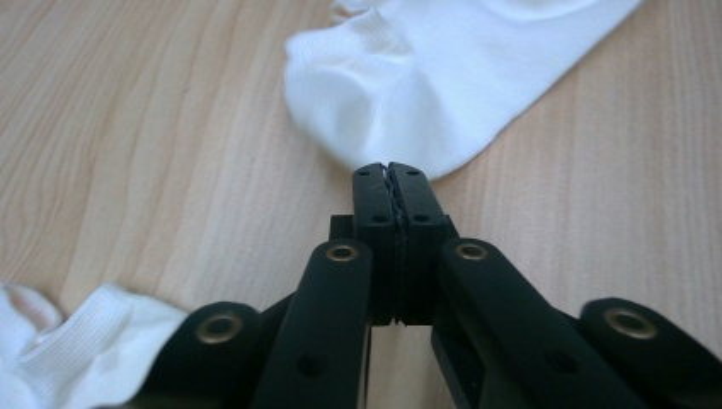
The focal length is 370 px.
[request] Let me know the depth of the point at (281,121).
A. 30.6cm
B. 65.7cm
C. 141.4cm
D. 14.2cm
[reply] D. 14.2cm
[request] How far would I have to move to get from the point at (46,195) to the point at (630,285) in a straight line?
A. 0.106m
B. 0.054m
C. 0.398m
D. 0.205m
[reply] D. 0.205m
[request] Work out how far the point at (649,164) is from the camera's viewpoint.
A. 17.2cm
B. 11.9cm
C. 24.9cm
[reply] B. 11.9cm
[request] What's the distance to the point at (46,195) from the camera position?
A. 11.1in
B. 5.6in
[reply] B. 5.6in
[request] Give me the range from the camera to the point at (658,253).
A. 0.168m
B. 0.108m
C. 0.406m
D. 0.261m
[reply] B. 0.108m
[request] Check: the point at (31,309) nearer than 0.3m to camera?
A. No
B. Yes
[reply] B. Yes
